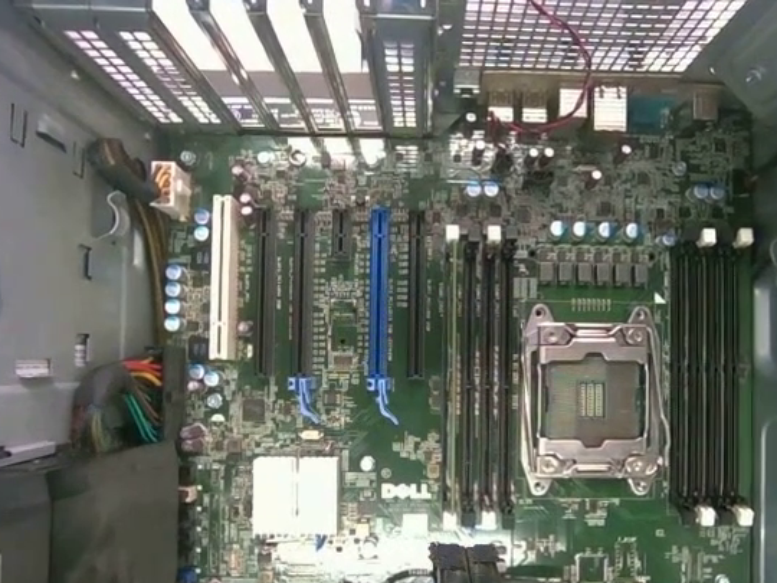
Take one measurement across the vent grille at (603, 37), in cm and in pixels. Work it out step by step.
Actual size ≈ 11.2 cm
Opposite edges: (462, 37), (712, 37)
Size in pixels = 712 - 462 = 250 px
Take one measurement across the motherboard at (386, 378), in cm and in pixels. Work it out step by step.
Actual size ≈ 30.7 cm
Opposite edges: (190, 380), (749, 377)
Size in pixels = sqrt((749 - 190)^2 + (380 - 377)^2) = 559 px
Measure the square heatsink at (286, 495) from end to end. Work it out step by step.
Actual size ≈ 4.5 cm
Opposite edges: (252, 495), (338, 495)
Size in pixels = 338 - 252 = 86 px
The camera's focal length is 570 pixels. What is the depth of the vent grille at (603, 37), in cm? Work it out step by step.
Distance from the camera = focal length * actual size / size in pixels = 570 * 11.2 / 250 = 25.5 cm
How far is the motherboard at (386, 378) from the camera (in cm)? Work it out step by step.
Distance from the camera = focal length * actual size / size in pixels = 570 * 30.7 / 559 = 31.3 cm
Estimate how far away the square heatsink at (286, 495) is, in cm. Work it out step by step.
Distance from the camera = focal length * actual size / size in pixels = 570 * 4.5 / 86 = 29.8 cm
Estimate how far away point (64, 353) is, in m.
0.23
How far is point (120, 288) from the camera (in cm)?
27.8
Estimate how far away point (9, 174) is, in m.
0.20
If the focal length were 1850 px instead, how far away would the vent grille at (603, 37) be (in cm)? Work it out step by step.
Distance from the camera = focal length * actual size / size in pixels = 1850 * 11.2 / 250 = 82.9 cm
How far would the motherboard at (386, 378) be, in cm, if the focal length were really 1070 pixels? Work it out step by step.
Distance from the camera = focal length * actual size / size in pixels = 1070 * 30.7 / 559 = 58.8 cm
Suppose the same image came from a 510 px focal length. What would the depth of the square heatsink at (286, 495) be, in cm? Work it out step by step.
Distance from the camera = focal length * actual size / size in pixels = 510 * 4.5 / 86 = 26.7 cm
